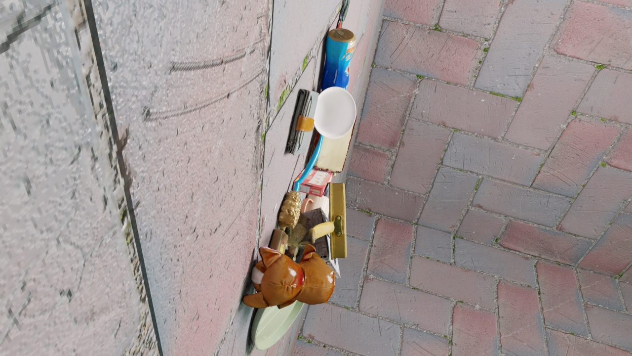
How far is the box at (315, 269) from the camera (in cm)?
130.1
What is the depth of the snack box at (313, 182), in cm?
115.4
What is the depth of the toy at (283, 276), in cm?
91.2
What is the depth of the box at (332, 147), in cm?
121.3
